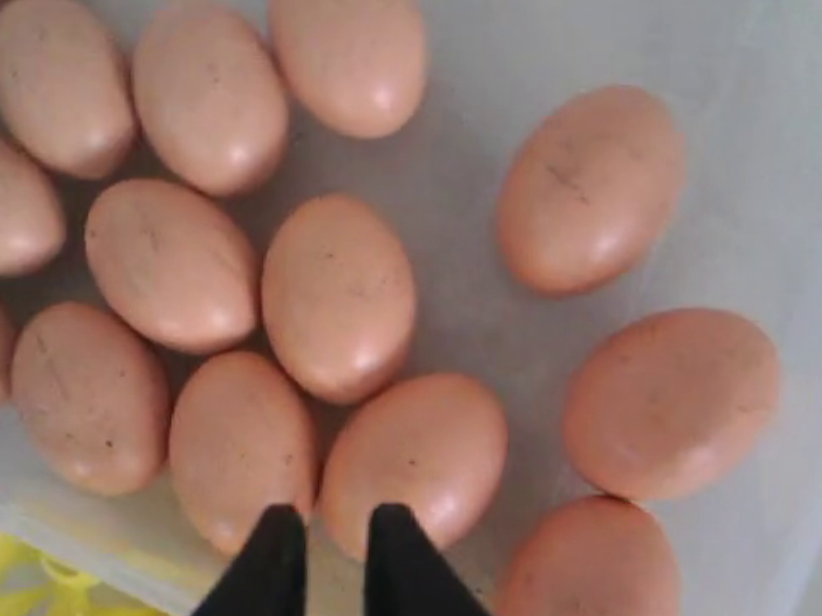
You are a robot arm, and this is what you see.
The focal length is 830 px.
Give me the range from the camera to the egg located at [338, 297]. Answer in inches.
8.2 in
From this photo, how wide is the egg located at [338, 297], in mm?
41 mm
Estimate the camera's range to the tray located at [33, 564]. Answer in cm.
24.0 cm
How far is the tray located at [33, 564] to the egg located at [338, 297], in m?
0.119 m
